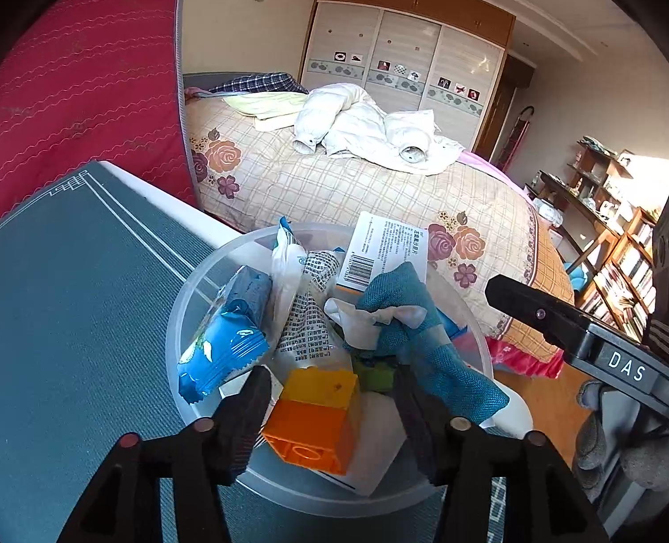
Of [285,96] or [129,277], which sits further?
[285,96]

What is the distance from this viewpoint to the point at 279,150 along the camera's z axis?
872mm

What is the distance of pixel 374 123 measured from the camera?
939 mm

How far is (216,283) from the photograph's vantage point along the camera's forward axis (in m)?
0.184

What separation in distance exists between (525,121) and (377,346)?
16.460 ft

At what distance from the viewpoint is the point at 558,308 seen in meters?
0.093

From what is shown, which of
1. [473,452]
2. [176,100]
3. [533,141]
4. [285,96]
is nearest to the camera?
[473,452]

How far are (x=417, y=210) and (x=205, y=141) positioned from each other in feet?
2.473

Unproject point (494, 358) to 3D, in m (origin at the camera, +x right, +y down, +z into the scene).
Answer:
(0.643, 0.330, 0.923)

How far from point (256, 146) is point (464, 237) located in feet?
2.527

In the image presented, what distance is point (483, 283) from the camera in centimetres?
84.0

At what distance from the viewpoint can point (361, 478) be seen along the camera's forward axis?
10.0 centimetres

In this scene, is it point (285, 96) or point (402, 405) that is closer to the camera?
point (402, 405)

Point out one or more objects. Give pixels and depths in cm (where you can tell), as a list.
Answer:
- teal table mat (65,298)
- blue snack packet (225,338): 10.7 cm
- white printed pouch (309,311): 15.9 cm
- translucent plastic basin (185,298): 15.4 cm
- bed (376,187): 86.2 cm
- stacked toy block (319,414): 9.7 cm

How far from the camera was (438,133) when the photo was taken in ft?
3.366

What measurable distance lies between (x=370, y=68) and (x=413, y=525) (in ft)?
12.028

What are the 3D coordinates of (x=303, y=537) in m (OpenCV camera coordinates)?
(-0.017, 0.139, 0.093)

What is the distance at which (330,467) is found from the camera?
0.094 meters
